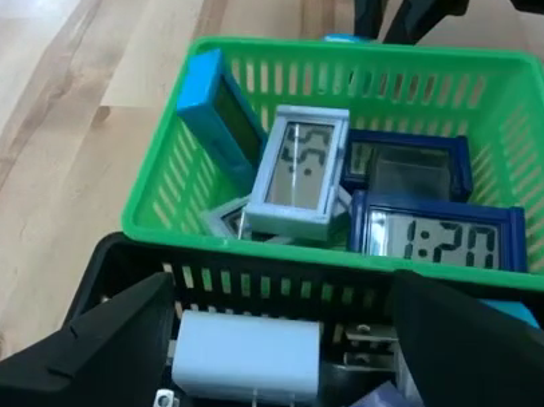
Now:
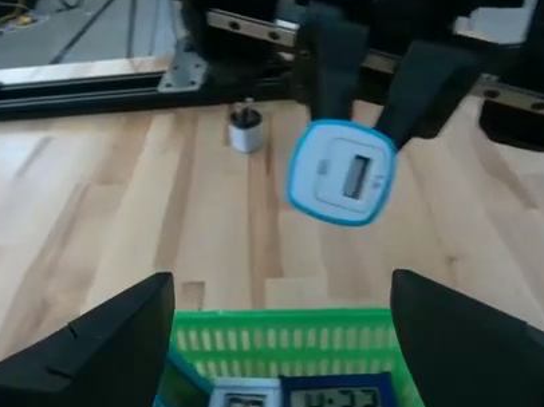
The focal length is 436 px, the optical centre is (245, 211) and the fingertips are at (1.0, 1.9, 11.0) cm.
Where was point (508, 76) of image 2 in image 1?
out of view
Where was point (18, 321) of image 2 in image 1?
[40, 89]
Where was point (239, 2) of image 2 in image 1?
out of view
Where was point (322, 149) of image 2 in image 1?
out of view
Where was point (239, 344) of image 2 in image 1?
[300, 86]
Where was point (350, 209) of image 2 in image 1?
out of view
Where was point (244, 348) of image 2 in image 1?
[305, 92]
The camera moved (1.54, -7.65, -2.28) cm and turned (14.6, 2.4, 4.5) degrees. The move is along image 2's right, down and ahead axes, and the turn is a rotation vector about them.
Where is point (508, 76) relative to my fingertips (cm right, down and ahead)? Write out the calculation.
Match in image 1: out of view, so can't triangulate
Depth by eye ≈ 18.5 cm
Right of the camera ≈ 11.3 cm
Down from the camera ≈ -5.8 cm
From the fingertips = (right, down, depth) − fingertips = (11.3, -5.8, 18.5) − (1.0, 1.9, 11.0) = (10.3, -7.7, 7.5) cm
Between the fingers? no
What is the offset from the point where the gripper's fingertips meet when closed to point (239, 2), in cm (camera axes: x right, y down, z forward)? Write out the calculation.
Match in image 1: out of view, so can't triangulate
Depth by eye ≈ 20.1 cm
Right of the camera ≈ -0.3 cm
Down from the camera ≈ -9.8 cm
From the fingertips = (right, down, depth) − fingertips = (-0.3, -9.8, 20.1) − (1.0, 1.9, 11.0) = (-1.3, -11.7, 9.1) cm
Between the fingers? no
